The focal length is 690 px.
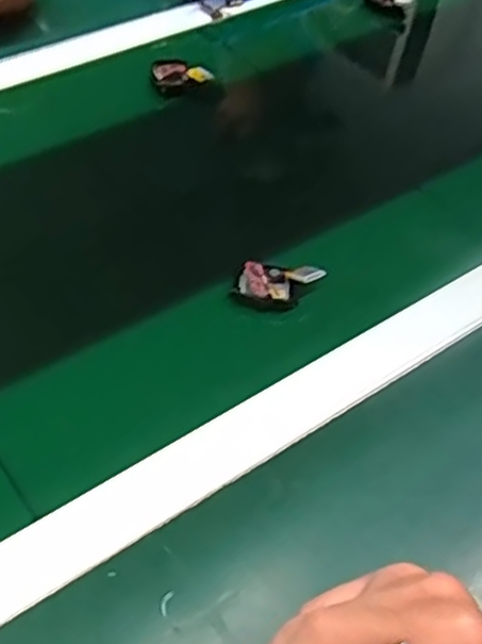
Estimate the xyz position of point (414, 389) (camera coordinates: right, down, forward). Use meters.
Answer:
(0.109, 0.047, 0.455)

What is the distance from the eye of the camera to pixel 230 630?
33.7 centimetres

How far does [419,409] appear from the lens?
44.7 cm

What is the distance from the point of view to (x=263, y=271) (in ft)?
1.671

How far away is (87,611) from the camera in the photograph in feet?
1.071

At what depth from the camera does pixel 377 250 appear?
1.898 ft

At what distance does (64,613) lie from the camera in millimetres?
323

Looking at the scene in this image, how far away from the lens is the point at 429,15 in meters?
2.259

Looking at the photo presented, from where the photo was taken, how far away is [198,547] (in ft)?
1.186

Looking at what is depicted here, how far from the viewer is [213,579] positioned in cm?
35.1
